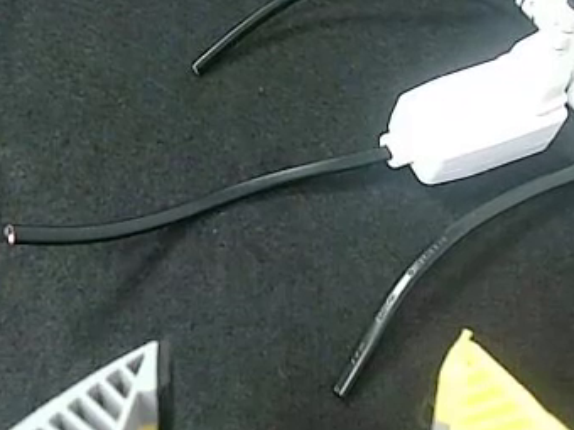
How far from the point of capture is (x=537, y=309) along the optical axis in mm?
235

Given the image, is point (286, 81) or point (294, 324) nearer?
point (294, 324)

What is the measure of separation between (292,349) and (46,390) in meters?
0.069

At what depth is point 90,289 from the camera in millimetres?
218

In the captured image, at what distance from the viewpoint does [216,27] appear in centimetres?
27.2

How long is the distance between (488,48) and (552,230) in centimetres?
7.3

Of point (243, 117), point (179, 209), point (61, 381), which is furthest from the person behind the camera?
point (243, 117)

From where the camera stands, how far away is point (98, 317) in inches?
8.45

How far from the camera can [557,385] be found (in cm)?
22.5

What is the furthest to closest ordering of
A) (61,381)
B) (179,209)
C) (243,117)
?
(243,117)
(179,209)
(61,381)

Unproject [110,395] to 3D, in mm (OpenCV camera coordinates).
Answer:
(-25, 26, 108)

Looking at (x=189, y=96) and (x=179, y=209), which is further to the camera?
(x=189, y=96)

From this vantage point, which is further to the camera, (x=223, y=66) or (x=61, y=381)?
(x=223, y=66)

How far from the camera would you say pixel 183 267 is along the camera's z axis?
0.741ft

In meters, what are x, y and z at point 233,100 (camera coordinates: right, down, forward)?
(-0.018, -0.039, 0.258)

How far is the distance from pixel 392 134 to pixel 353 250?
0.131 ft

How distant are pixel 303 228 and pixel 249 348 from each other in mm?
43

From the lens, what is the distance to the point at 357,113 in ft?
0.858

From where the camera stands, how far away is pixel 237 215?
0.237 meters

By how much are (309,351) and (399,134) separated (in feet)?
0.246

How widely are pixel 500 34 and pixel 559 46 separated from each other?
5.5 cm

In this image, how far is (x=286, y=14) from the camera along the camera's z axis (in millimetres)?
279

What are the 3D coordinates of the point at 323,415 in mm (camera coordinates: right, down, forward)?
(10, 55, 211)
